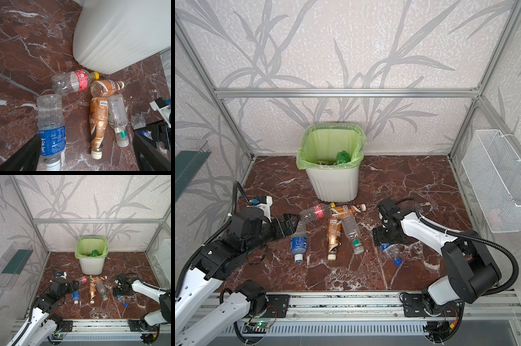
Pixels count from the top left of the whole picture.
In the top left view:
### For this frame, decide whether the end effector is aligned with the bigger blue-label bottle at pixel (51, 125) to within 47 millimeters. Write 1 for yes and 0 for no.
0

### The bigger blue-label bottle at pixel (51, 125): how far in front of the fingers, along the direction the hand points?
About 93 millimeters along the axis.

